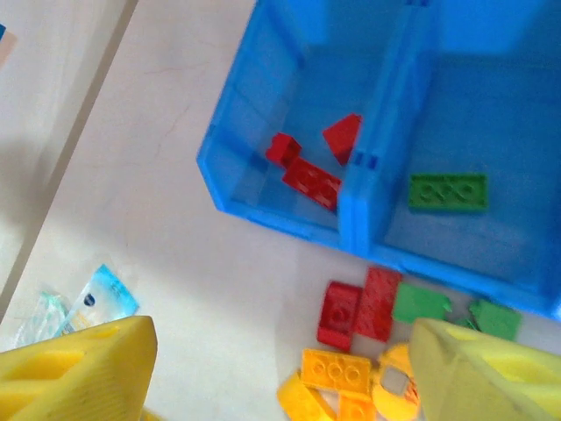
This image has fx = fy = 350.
Does nudging the orange lego at column 336, row 372 on its left side, as the camera sees it, move it farther or closer, relative to the green lego at column 435, row 192?
Closer
If the robot grabbed the orange lego at column 336, row 372 when it meant to grab the green lego at column 435, row 192, did it err to the right or left?
Left
